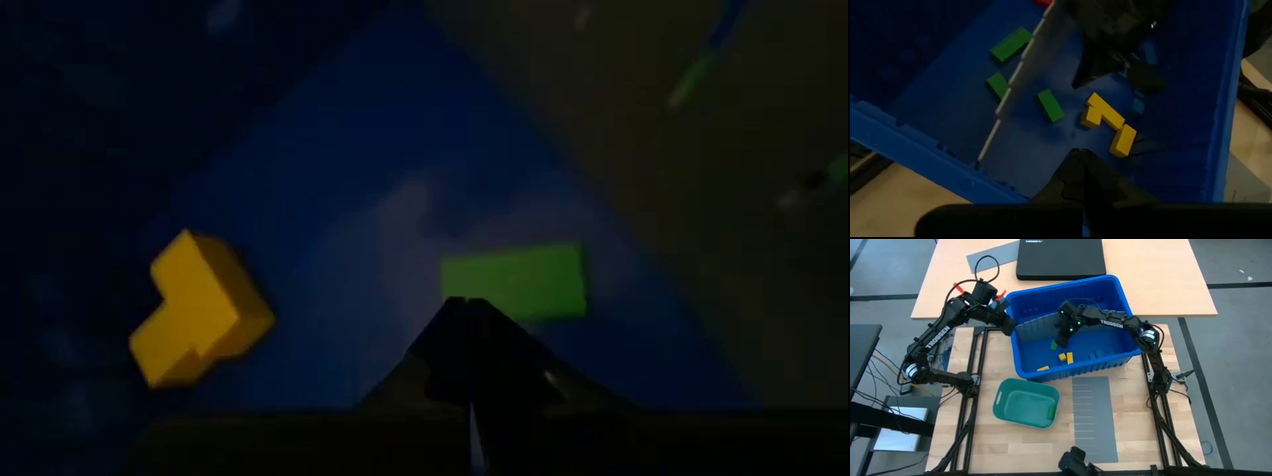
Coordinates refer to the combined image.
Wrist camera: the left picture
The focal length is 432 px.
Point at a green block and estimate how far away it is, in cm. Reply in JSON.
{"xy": [514, 280], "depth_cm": 18.2}
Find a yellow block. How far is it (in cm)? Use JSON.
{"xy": [199, 311], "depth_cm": 20.5}
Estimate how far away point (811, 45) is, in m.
0.174
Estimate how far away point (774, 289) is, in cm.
16.7
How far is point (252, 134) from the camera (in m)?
0.250
